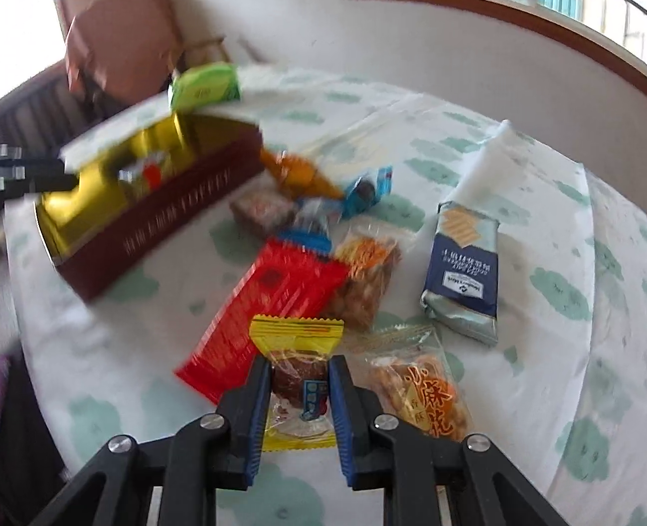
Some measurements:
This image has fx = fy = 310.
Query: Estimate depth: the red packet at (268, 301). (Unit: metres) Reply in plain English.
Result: The camera depth at the red packet at (268, 301) is 0.176 metres.
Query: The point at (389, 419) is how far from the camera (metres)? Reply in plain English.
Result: The distance from the camera to the point at (389, 419) is 0.077 metres.
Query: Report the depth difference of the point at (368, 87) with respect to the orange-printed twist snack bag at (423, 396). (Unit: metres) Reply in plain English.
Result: With the orange-printed twist snack bag at (423, 396) set to zero depth, the point at (368, 87) sits at 0.376 metres.
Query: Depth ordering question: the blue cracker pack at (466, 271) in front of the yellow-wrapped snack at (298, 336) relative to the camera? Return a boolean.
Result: false
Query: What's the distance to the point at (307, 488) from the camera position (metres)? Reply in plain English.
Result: The point at (307, 488) lies at roughly 0.126 metres from the camera.
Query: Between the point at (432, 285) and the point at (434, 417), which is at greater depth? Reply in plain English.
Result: Between the point at (432, 285) and the point at (434, 417), the one lying at greater depth is the point at (432, 285).
